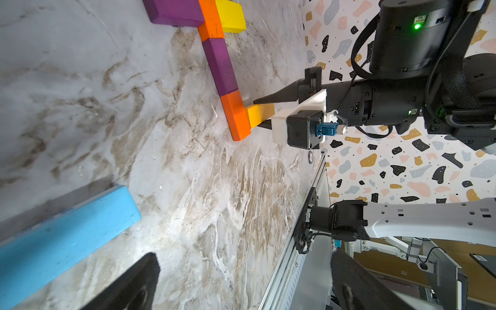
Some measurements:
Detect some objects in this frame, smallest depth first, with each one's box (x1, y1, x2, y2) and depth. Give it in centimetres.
- orange block: [198, 0, 225, 42]; 20.4 cm
- purple block: [202, 38, 238, 96]; 20.8 cm
- orange block: [220, 90, 251, 141]; 23.3 cm

